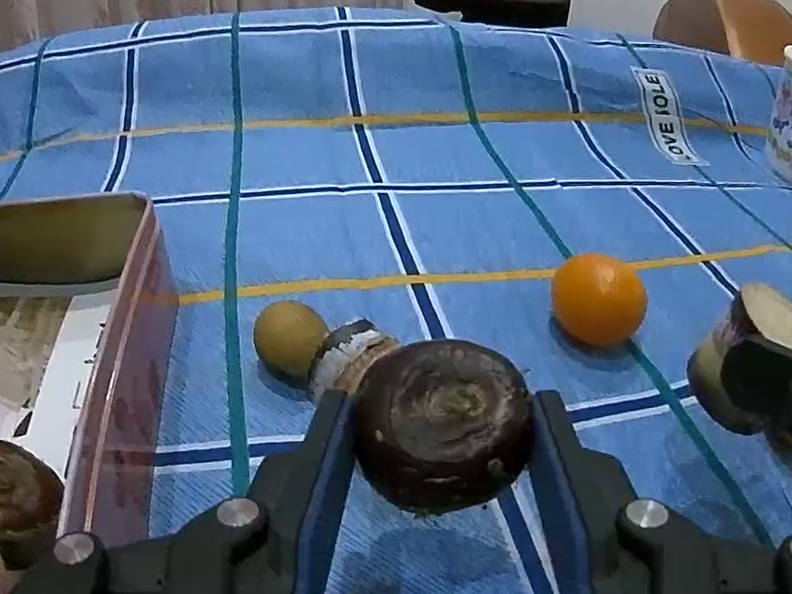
Pulling a string tight with the dark brown round fruit at (442, 414) as the anchor and the yellow-green round fruit at (291, 332) as the far end, which way does it stretch in the image, right or left? Return JSON.
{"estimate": "left"}
In 'from the camera, the yellow-green round fruit at (291, 332) is on the ___ of the dark brown round fruit at (442, 414)', which option is correct, right or left? Return JSON.
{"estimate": "left"}
If you cropped rows off the bottom of the photo one at a time, which of the orange at (600, 298) or the dark brown round fruit at (442, 414) would disappear first? Return JSON.
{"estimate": "the dark brown round fruit"}
